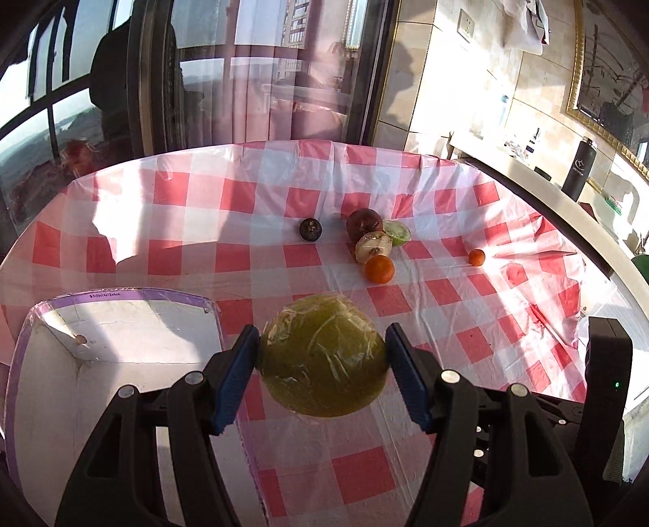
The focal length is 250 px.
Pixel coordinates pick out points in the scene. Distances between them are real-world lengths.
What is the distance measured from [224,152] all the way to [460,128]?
2.294 feet

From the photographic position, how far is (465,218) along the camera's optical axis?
0.505 metres

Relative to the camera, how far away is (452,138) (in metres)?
0.622

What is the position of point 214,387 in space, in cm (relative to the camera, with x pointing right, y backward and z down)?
(-3.7, -7.2, 4.1)

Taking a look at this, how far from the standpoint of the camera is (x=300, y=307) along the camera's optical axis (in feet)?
0.361

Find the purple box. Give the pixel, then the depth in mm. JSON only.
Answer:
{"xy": [122, 352], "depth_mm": 214}

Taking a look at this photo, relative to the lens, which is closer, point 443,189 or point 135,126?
point 135,126

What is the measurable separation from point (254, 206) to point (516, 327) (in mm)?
519

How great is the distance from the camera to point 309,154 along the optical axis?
373mm

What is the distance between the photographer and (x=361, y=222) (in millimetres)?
421

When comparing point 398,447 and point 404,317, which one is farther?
point 404,317

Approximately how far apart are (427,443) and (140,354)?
347mm

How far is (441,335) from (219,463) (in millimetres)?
331

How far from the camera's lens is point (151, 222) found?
0.319 metres

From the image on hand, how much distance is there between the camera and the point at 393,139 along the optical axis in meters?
0.562

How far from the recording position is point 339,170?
41.0 centimetres

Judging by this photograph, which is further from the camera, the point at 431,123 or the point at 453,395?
the point at 431,123

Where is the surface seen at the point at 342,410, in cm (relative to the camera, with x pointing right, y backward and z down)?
(0.8, -9.4, 6.1)

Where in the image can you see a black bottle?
(580,170)
